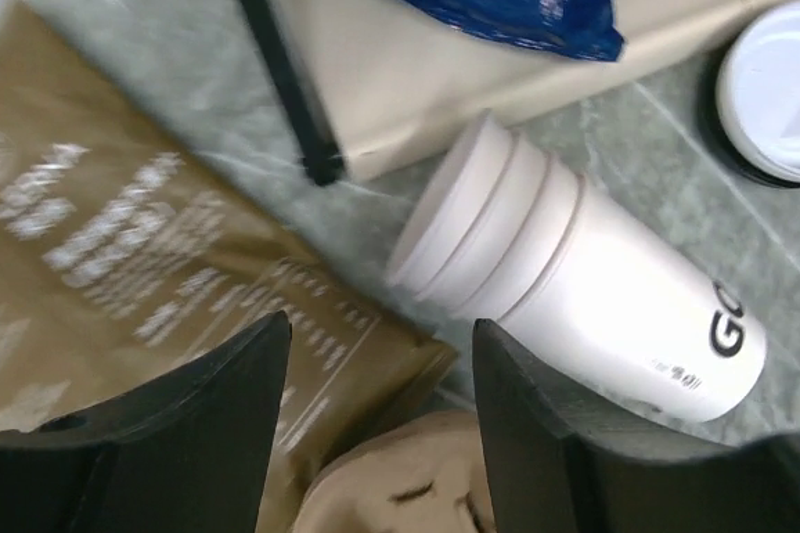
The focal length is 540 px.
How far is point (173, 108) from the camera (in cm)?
29.3
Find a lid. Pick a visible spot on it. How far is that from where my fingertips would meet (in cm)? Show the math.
Where the fingertips would meet: pixel (379, 331), depth ≈ 14.9 cm
Lid: pixel (782, 79), depth ≈ 27.9 cm
Ahead = object depth - fingertip depth = 27.9 - 14.9 = 13.0 cm
Right of the fingertips ≈ 20.5 cm
Down from the fingertips ≈ -11.5 cm
Straight-line distance = √(ahead² + right² + down²) = √(13.0² + 20.5² + (-11.5)²) = 26.9 cm
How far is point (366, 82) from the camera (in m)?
0.272
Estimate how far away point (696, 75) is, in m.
0.310
